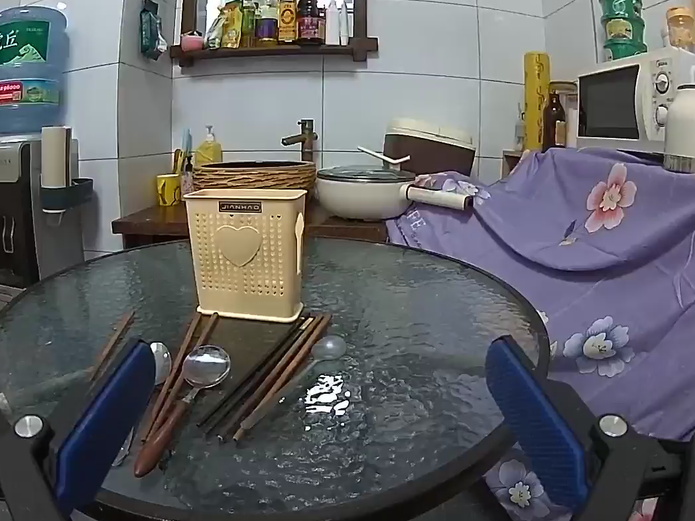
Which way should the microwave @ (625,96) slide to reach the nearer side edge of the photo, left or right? right
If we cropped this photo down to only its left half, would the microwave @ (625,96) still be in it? no
